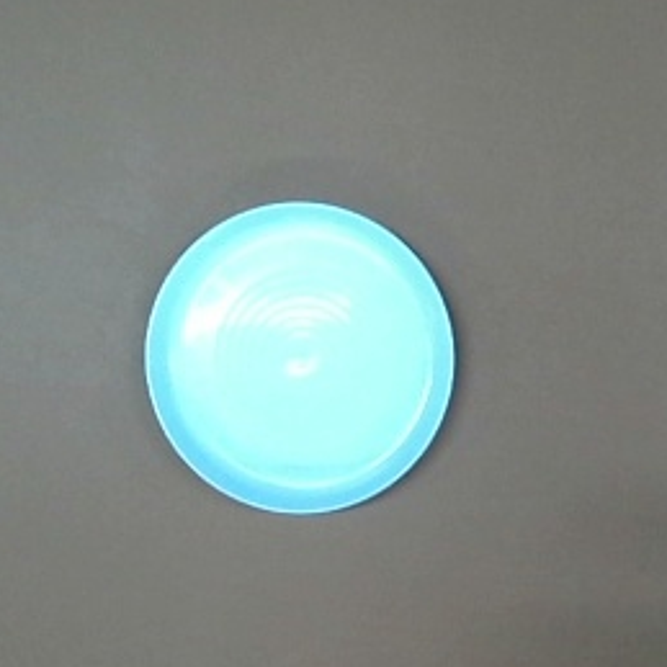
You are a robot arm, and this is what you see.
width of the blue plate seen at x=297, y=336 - 18.3 cm
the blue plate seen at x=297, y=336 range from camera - 60.7 cm
